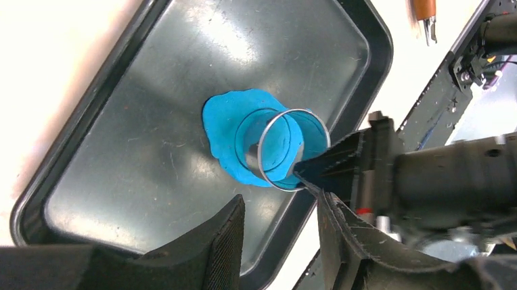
> Considering only the vertical axis of the image, is the blue dough at (233, 111) down or up from the black tray at (130, 182)?
up
> Which way, right or left, should the black tray at (130, 182) be shifted to be centred horizontally in the image?
right
> Is the gripper to the right or left of the blue dough at (233, 111) in the image?
right
> Does a 4.3 cm forward stroke of the gripper carry the fingertips past the black tray at (130, 182)? (yes/no)
no
